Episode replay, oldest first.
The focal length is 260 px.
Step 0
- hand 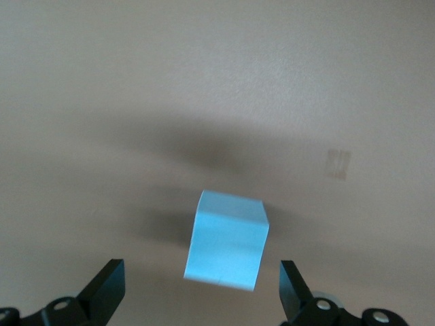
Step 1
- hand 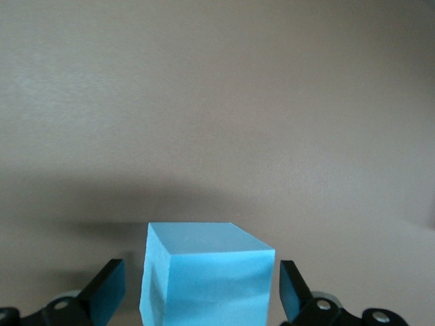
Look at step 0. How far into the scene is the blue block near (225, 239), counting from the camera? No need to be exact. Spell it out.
two hundred twenty-seven millimetres
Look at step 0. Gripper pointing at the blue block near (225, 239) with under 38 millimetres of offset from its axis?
yes
